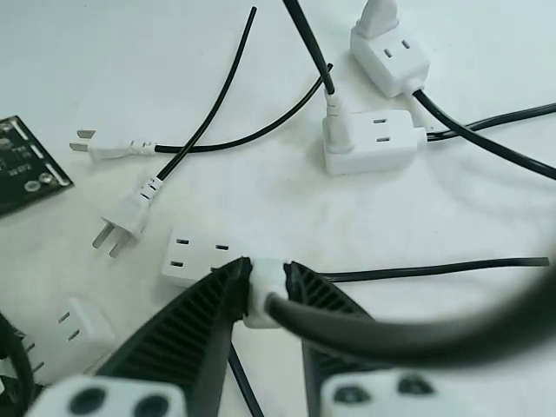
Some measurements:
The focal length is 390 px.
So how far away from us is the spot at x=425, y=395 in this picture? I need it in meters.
0.073 m
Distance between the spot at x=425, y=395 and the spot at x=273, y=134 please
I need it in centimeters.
19.6 cm
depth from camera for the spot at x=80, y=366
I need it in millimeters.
203 mm
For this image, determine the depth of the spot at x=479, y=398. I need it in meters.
0.185 m
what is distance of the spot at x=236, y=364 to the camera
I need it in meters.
0.199 m
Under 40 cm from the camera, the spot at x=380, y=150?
yes
